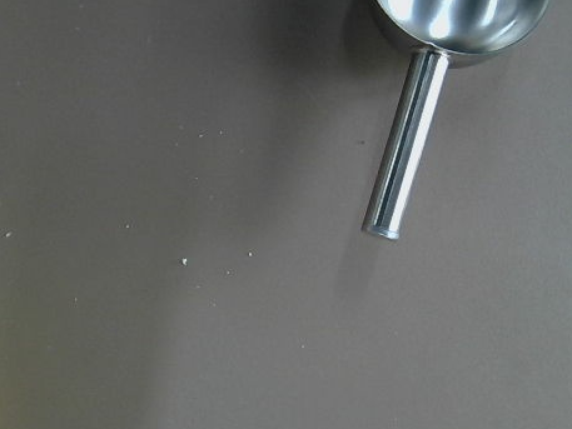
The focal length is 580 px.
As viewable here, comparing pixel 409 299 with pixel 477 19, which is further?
pixel 409 299

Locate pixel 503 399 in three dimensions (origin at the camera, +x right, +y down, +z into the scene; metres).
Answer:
(0.130, 0.111, 0.341)

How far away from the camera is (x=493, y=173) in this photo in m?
0.34

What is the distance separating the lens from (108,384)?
0.33m

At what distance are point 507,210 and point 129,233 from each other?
21.8 centimetres

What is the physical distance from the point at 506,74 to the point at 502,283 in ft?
0.40

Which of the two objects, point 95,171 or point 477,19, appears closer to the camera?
point 477,19

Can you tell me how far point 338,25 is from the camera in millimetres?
328

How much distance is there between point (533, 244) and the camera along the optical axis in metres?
0.34

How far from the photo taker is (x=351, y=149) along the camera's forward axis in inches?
13.03

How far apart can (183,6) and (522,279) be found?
250 millimetres

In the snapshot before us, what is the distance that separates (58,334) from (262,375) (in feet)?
0.39

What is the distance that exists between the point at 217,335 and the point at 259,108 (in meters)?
0.13

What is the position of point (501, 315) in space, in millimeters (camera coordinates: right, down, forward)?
(127, 60, 339)

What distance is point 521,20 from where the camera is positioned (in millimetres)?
293

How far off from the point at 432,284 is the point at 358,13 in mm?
161

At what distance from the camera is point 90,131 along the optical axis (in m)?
0.33

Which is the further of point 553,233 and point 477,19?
point 553,233

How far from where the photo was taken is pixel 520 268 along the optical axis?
0.34 meters

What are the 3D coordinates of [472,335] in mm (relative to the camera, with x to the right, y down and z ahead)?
(110, 72, 339)

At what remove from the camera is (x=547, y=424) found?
34.3cm
